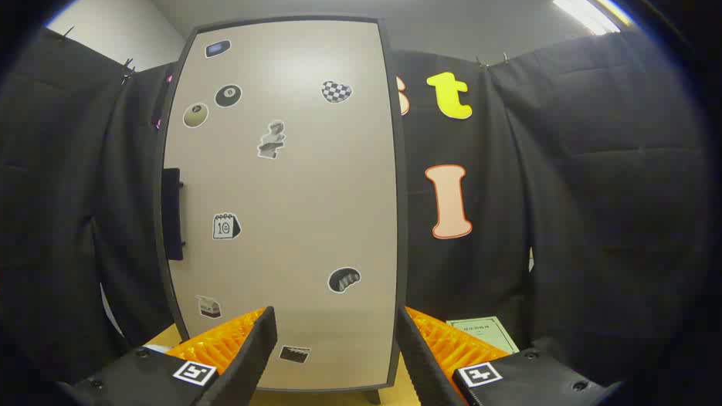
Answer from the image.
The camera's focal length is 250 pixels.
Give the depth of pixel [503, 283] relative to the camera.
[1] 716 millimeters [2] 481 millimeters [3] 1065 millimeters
1
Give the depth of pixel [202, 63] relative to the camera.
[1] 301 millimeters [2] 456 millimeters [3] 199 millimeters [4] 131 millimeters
1
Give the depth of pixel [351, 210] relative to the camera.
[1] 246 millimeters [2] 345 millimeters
2
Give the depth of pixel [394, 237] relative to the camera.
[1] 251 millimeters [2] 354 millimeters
2
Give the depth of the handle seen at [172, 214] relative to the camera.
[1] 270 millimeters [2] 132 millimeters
1
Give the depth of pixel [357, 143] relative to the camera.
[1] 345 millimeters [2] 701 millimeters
1
